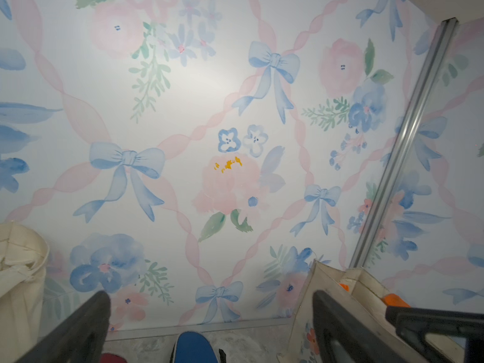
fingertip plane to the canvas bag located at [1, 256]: 17.8 centimetres
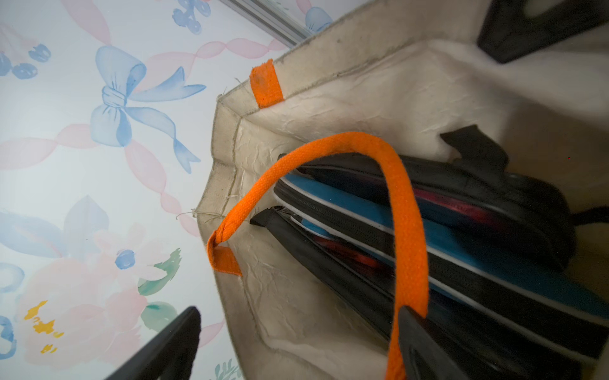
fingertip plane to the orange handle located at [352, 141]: 8.7 centimetres
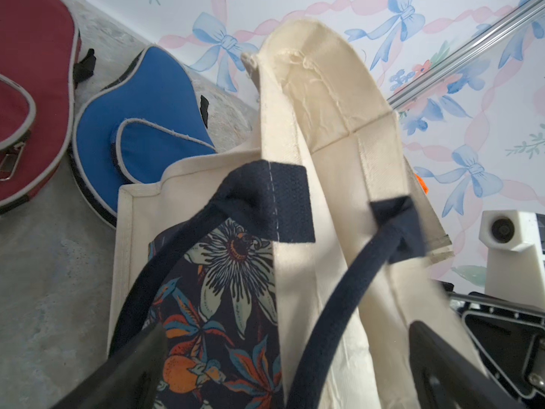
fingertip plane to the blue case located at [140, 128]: 22.0 centimetres
